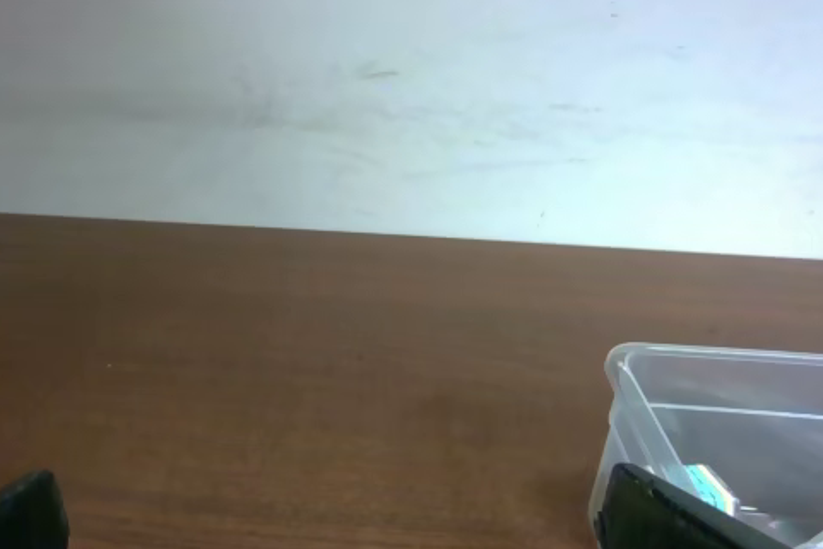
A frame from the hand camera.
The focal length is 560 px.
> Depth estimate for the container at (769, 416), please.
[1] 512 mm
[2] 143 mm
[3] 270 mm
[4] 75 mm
3
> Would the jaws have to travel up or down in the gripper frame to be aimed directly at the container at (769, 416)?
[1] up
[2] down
2
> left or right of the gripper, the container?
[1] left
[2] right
2
